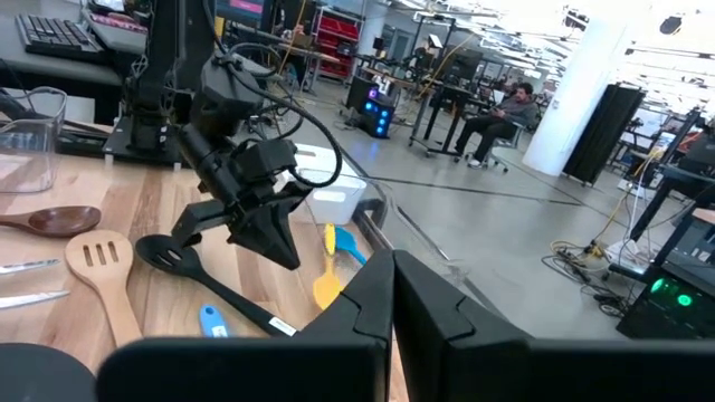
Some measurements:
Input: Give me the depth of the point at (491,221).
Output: 11.6 ft
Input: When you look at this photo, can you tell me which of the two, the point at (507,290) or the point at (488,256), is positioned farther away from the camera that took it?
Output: The point at (488,256)
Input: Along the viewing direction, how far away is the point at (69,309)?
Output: 1.1 ft
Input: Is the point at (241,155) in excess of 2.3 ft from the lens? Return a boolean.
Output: False
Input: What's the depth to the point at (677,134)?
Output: 8.6 ft
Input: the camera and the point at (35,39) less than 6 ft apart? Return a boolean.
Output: True
